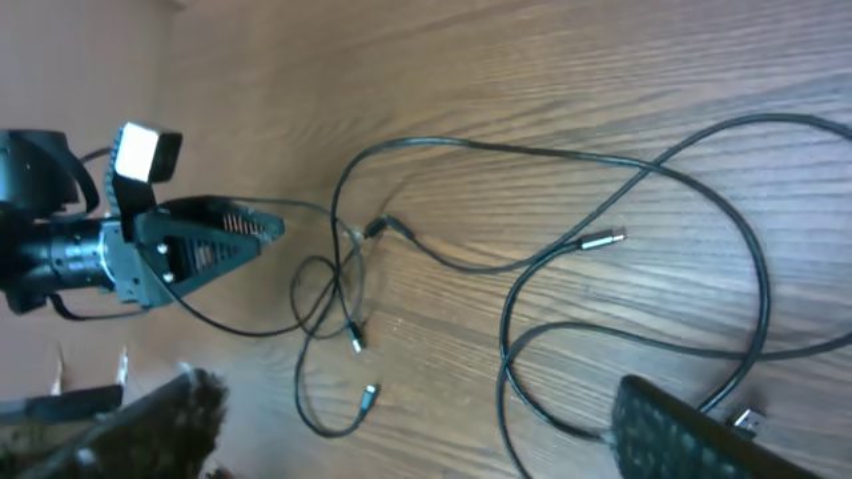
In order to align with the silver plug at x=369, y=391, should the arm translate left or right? left
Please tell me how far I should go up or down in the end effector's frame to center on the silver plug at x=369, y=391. 25.1 centimeters down
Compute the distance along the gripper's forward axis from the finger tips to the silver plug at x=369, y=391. 25.9 centimeters
